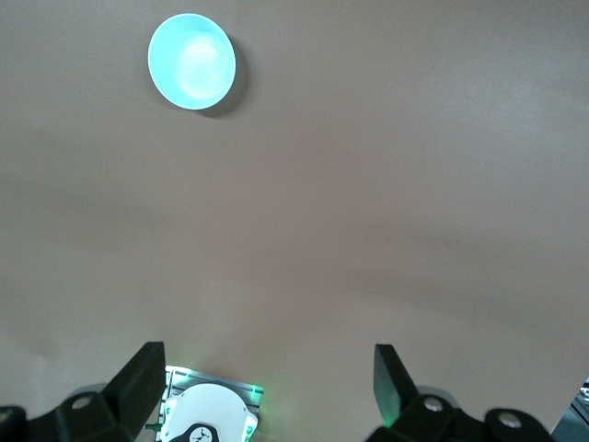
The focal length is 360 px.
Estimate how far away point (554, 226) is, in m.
0.58
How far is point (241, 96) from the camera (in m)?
0.53
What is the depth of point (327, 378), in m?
0.69
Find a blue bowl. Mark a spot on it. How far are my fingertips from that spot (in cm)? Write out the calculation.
Where the fingertips would meet: pixel (273, 352), depth: about 16.4 cm
Blue bowl: pixel (191, 62), depth: about 51.6 cm
Forward = object depth - fingertip depth = 51.6 - 16.4 = 35.2 cm
Right of the fingertips: about -14.2 cm
Down from the fingertips: about -29.3 cm
Straight-line distance = sqrt(forward^2 + right^2 + down^2) = sqrt(35.2^2 + (-14.2)^2 + (-29.3)^2) = 47.9 cm
